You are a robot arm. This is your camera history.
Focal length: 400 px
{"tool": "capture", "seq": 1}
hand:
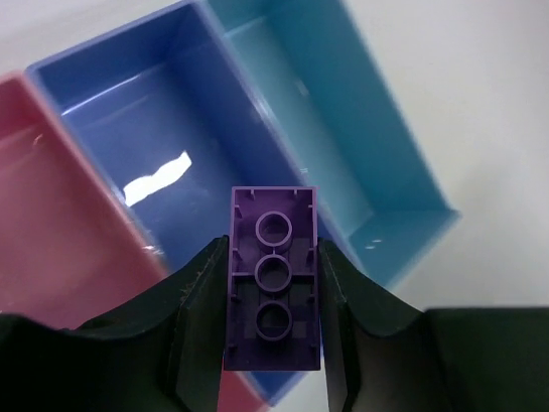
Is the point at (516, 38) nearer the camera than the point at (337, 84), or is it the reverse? the point at (337, 84)
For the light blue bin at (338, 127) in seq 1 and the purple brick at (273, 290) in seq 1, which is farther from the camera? the light blue bin
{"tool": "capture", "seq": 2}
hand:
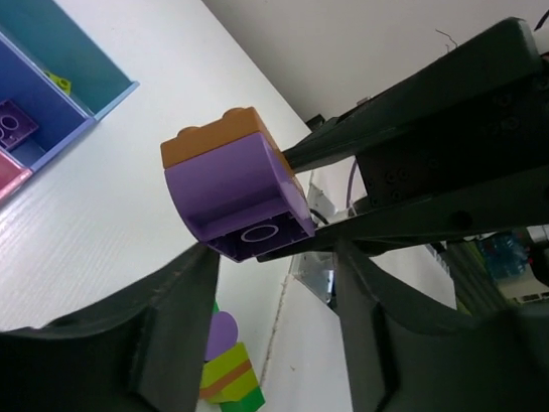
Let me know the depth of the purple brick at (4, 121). 33.4 centimetres
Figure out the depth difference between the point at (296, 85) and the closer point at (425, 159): 61.5 centimetres
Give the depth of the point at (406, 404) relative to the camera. 6.2 centimetres
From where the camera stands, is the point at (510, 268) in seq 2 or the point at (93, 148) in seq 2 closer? the point at (93, 148) in seq 2
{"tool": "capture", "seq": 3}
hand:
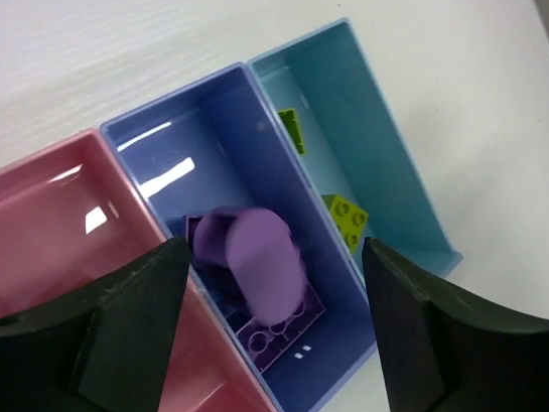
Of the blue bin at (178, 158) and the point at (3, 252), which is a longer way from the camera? the blue bin at (178, 158)
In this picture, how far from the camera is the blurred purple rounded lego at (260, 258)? 19.7 centimetres
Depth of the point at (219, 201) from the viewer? 25.2 centimetres
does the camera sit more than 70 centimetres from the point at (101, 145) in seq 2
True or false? false
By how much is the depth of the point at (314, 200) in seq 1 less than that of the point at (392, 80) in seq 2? 60.6 centimetres
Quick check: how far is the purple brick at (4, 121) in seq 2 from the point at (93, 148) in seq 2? 8.5 centimetres
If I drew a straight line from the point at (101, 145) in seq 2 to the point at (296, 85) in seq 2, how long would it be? 47.8 centimetres
